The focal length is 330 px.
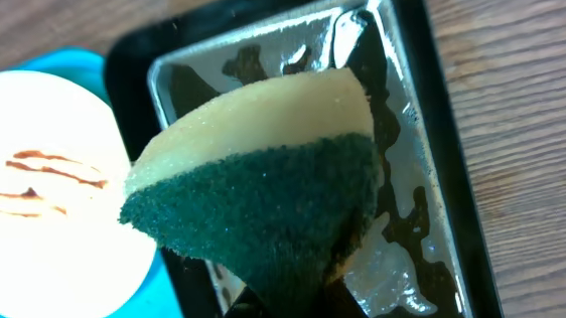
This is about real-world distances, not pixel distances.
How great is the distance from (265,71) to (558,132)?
0.19m

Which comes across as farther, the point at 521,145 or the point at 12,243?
the point at 12,243

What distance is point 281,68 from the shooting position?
217mm

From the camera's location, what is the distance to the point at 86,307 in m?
0.26

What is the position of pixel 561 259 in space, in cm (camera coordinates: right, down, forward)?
(18.1, 6.5, 20.3)

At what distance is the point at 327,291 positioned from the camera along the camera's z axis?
7.4 centimetres

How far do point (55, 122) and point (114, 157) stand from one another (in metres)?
0.05

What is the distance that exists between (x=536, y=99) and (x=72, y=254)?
34.7 centimetres

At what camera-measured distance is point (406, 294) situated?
0.22 m

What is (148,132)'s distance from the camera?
223mm

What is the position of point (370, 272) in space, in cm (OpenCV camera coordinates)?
(6.0, 7.8, 22.3)

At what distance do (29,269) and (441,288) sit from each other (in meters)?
0.32

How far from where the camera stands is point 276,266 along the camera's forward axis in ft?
0.24

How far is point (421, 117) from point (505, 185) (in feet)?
0.23

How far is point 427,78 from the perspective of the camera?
190 millimetres

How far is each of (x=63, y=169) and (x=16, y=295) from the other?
0.12 m

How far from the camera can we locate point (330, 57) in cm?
21.1

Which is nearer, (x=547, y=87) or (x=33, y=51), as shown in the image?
(x=547, y=87)

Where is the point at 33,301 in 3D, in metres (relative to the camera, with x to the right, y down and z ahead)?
(-0.202, 0.116, 0.269)

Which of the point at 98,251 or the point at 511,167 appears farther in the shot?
the point at 98,251

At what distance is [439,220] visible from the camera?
211 mm
